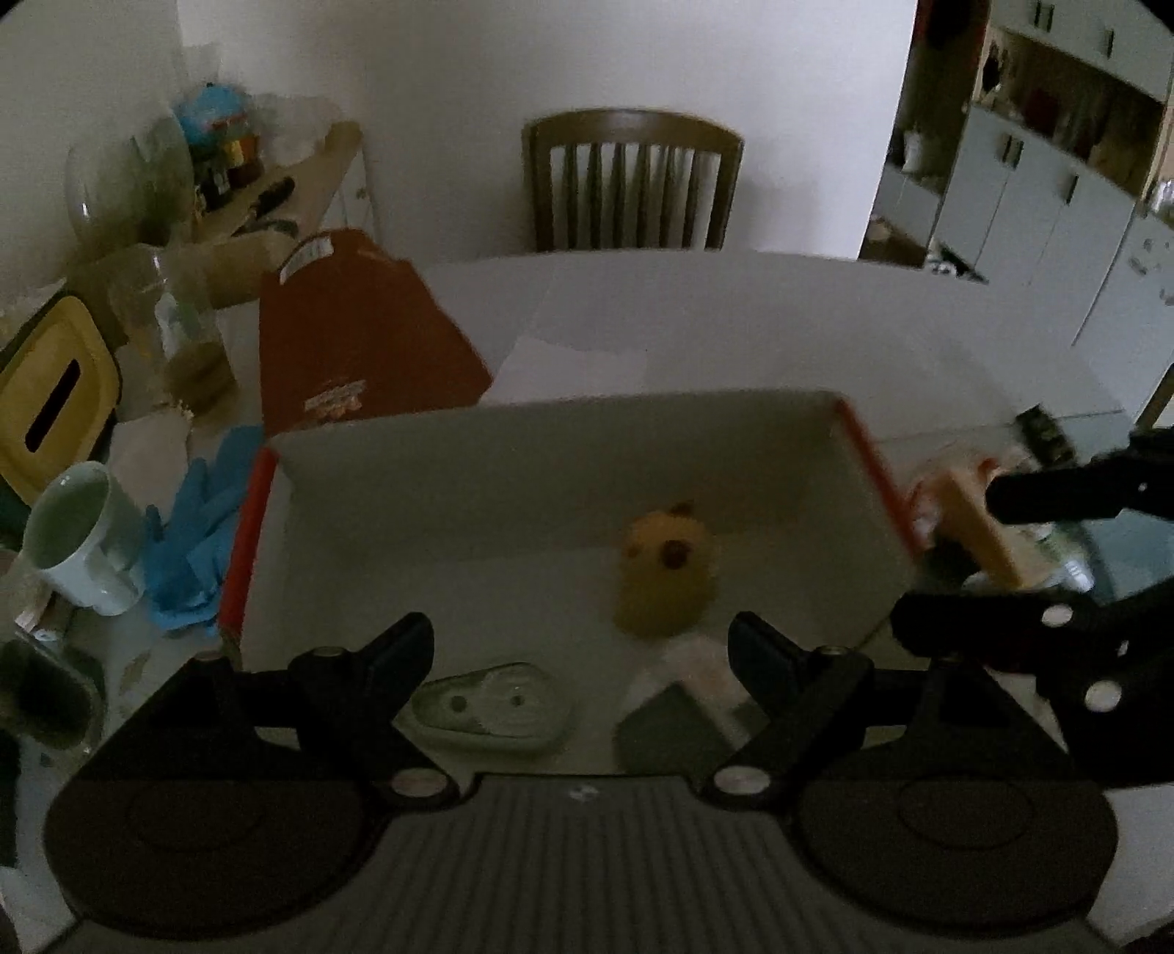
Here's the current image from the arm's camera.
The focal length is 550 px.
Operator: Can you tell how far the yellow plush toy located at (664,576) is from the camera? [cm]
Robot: 23.7 centimeters
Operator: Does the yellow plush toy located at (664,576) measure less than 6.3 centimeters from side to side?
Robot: yep
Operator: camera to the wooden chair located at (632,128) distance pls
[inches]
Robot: 37.9 inches
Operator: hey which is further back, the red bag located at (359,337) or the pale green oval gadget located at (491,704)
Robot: the red bag
